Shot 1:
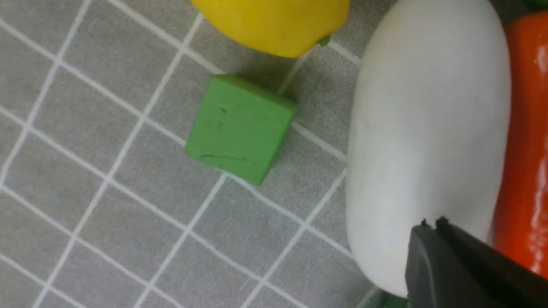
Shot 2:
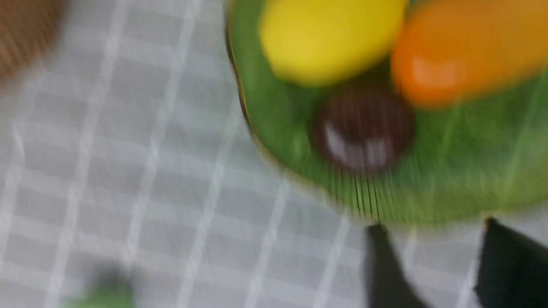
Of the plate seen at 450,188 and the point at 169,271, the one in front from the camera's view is the plate seen at 450,188.
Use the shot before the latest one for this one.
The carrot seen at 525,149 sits 15.0 centimeters from the camera.
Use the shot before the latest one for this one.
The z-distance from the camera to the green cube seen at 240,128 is 15.8 centimeters.
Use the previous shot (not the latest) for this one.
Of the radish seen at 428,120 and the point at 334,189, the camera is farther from the point at 334,189.
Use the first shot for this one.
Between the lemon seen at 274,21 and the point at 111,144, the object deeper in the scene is the point at 111,144.
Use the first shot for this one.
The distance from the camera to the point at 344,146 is 19.0 centimeters.
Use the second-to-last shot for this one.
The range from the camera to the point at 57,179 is 21.1 centimeters.
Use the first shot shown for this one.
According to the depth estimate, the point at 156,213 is 20.9 centimeters from the camera.
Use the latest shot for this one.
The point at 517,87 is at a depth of 25.6 centimeters.
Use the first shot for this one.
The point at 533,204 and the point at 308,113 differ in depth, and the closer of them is the point at 533,204.
